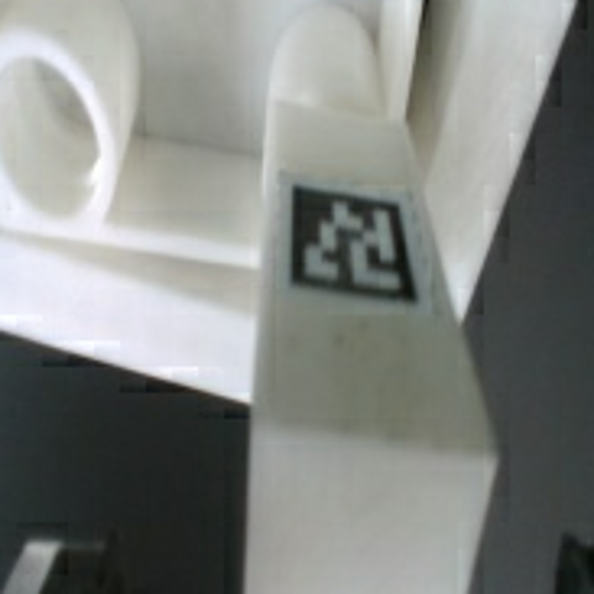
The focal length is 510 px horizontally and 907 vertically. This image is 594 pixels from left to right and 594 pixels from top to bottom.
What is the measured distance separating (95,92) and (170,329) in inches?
1.71

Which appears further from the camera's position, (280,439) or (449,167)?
(449,167)

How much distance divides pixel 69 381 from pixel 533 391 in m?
0.185

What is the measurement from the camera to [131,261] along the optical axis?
0.485ft

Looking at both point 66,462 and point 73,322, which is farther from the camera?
point 66,462

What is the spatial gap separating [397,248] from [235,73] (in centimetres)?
7.7

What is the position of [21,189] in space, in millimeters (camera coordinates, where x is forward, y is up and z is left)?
(140, 16, 74)

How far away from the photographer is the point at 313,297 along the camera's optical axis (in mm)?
84

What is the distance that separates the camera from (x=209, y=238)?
147 mm

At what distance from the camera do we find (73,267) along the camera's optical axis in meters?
0.146

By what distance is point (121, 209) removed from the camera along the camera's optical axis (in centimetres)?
14.8

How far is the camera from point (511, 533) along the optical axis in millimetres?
240

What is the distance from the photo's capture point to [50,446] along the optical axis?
21.8cm

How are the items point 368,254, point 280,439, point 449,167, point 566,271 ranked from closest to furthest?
point 280,439 < point 368,254 < point 449,167 < point 566,271

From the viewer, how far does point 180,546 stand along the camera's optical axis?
0.243 m

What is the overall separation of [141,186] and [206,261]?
0.075 feet

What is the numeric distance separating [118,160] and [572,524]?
0.712 feet

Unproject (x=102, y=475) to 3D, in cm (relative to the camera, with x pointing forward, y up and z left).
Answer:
(22.5, -4.4, 8.5)

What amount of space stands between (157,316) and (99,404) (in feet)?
0.236

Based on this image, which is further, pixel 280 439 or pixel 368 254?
pixel 368 254

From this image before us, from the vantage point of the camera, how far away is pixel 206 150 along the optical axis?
16.3 centimetres

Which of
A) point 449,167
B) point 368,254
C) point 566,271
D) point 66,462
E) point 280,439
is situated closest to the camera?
point 280,439

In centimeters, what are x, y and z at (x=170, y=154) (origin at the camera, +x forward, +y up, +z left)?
(16.0, 2.5, 3.9)
